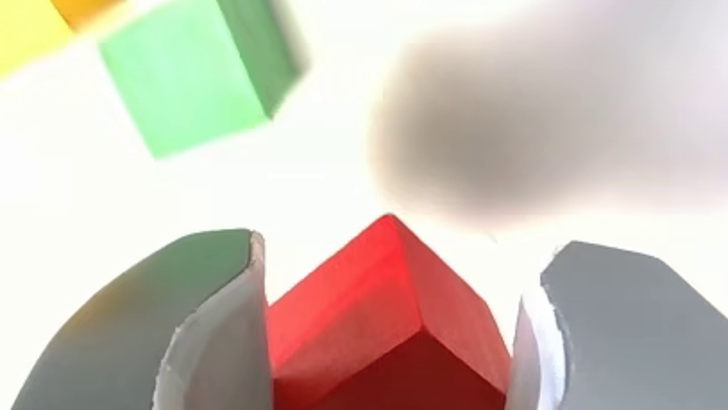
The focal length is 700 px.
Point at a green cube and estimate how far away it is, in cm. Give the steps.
Pixel: (201, 61)
Edge pixels: (174, 0), (240, 132)
Apparent size = √((240 − 174)² + (132 − 0)²) = 148 px
Actual size ≈ 3.8 cm
Distance from the camera = focal length × actual size ÷ apparent size = 700 × 3.8 ÷ 148 = 18.0 cm
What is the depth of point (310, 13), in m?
0.211
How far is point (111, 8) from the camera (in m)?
0.222
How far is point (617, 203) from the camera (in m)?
0.222
